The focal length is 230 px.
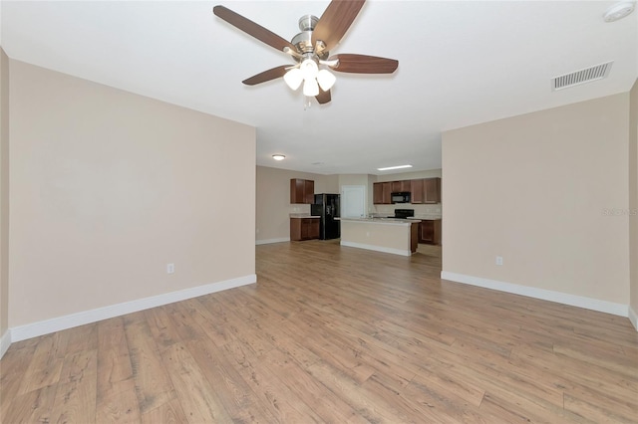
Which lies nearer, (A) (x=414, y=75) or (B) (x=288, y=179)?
(A) (x=414, y=75)

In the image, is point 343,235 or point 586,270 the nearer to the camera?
point 586,270

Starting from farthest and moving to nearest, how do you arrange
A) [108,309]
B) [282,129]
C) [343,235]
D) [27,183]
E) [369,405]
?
[343,235], [282,129], [108,309], [27,183], [369,405]

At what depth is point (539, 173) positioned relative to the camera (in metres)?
2.95

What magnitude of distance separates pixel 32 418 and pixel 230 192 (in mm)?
2501

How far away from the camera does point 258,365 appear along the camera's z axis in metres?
1.72

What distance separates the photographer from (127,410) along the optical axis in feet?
4.36

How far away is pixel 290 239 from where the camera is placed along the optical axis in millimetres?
7953

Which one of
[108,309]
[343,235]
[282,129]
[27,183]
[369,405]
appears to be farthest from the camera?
[343,235]

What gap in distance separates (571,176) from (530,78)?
143cm

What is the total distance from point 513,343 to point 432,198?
598 cm

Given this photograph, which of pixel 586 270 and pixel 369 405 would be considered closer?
pixel 369 405

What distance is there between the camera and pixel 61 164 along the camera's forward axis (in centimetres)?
218

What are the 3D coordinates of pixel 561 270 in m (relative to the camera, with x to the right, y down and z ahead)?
(2.94, 0.71, 2.83)

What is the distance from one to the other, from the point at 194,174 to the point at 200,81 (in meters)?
1.16

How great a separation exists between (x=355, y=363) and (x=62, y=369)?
210 centimetres

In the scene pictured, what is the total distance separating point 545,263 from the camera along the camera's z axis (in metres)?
2.93

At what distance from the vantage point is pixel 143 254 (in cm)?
262

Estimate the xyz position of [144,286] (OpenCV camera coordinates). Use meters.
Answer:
(-1.97, 0.84, 2.63)

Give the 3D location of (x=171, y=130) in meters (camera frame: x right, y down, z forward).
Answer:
(-1.76, -0.97, 2.80)

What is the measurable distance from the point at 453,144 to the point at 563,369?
9.68ft

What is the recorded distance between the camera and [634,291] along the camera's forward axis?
2.34 metres

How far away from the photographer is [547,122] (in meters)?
2.88
